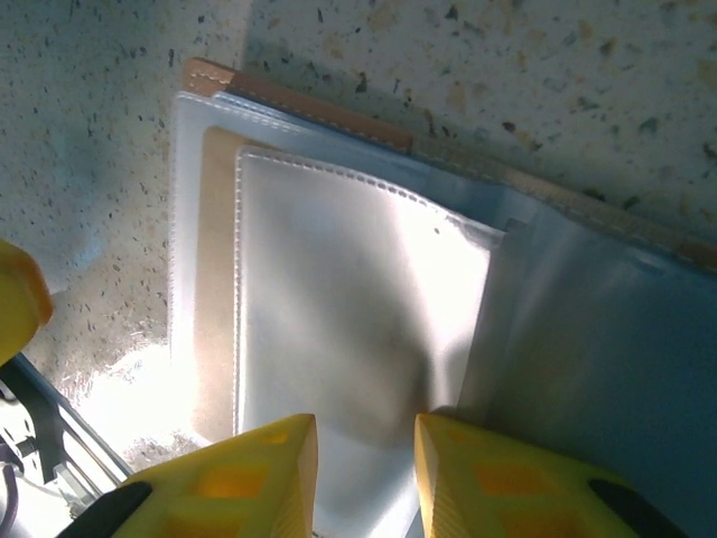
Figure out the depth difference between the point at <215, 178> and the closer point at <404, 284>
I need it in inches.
Approx. 1.2 inches
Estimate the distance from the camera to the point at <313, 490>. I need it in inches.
Approx. 3.4 inches
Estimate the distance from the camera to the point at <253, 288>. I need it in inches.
Approx. 4.3 inches
